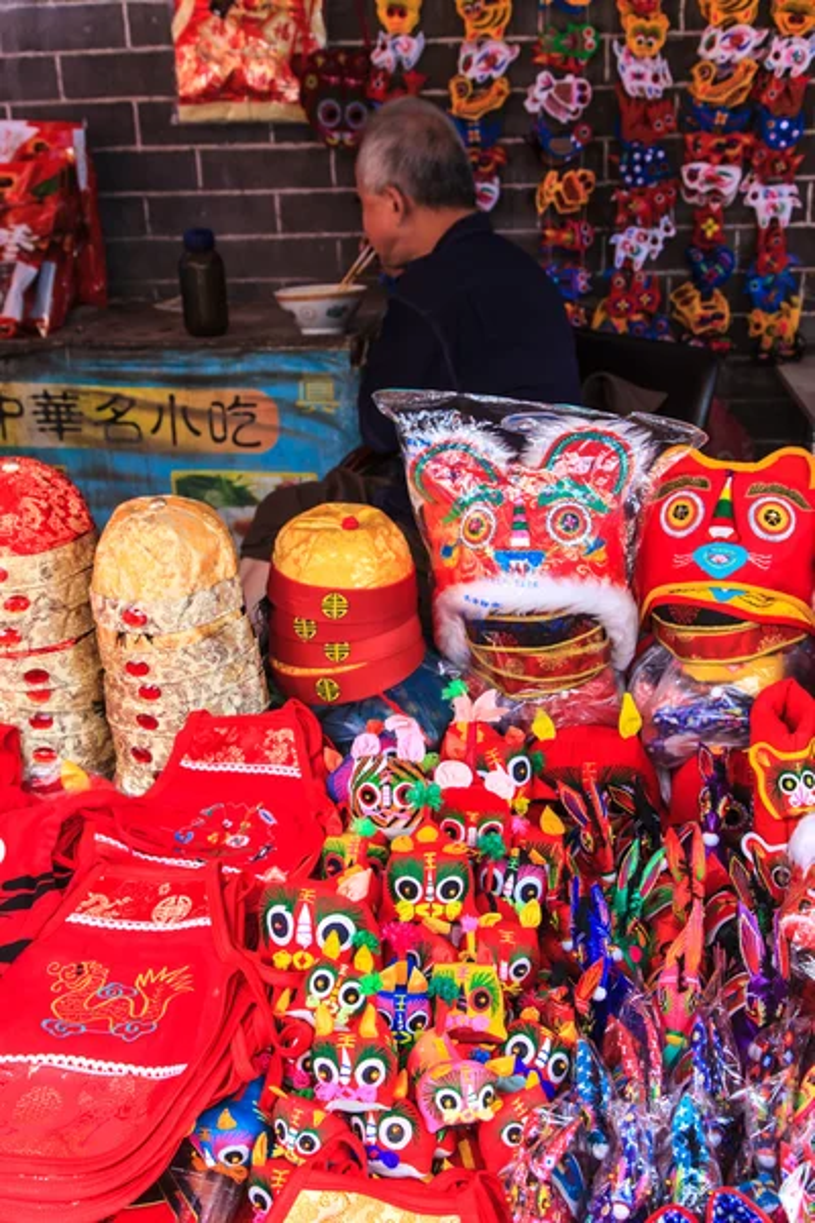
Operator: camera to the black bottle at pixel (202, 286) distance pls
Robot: about 360.5cm
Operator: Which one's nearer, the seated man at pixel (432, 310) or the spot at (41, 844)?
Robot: the spot at (41, 844)
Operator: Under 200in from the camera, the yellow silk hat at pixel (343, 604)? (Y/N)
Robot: Y
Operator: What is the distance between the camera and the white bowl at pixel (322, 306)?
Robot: about 353.5cm
